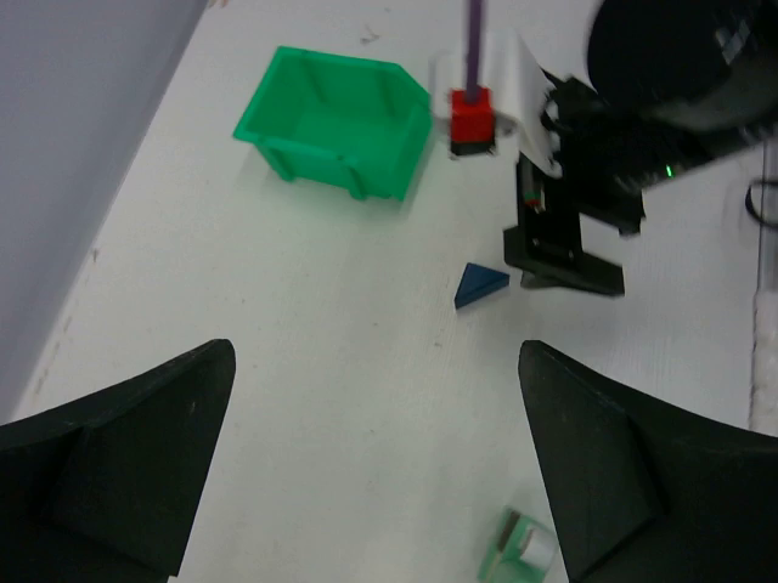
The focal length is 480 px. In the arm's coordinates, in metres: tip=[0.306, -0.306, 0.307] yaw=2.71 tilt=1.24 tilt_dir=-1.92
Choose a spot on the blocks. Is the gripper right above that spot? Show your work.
Blocks: at (523, 545)
Going straight down, the gripper lands at: (453, 448)
Offset right in the image ≈ 0.050 m
Offset up in the image ≈ -0.067 m
Image right, in the arm's axes = (cos(yaw), sin(yaw)) = (cos(2.71), sin(2.71)) = (-0.908, 0.418)
Image up, in the arm's axes = (-sin(yaw), cos(yaw)) = (-0.418, -0.908)
Move = offset right × image right + offset up × image up = 0.050 × (-0.908, 0.418) + (-0.067) × (-0.418, -0.908) = (-0.017, 0.082) m
Goal = tip + move = (0.306, -0.306) + (-0.017, 0.082) = (0.289, -0.224) m
Distance to move = √((-0.017)² + 0.082²) = 0.084 m
Lined up (within 0.02 m)? 0.084 ≥ 0.02, so no
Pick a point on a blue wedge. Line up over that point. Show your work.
Blue wedge: at (481, 287)
Going straight down, the gripper lands at: (453, 448)
Offset right in the image ≈ 0.035 m
Offset up in the image ≈ 0.139 m
Image right, in the arm's axes = (cos(yaw), sin(yaw)) = (cos(2.71), sin(2.71)) = (-0.908, 0.418)
Image up, in the arm's axes = (-sin(yaw), cos(yaw)) = (-0.418, -0.908)
Move = offset right × image right + offset up × image up = 0.035 × (-0.908, 0.418) + 0.139 × (-0.418, -0.908) = (-0.090, -0.112) m
Goal = tip + move = (0.306, -0.306) + (-0.090, -0.112) = (0.216, -0.418) m
Distance to move = √((-0.090)² + (-0.112)²) = 0.144 m
Lined up before the move (within 0.02 m)? 0.144 ≥ 0.02, so no
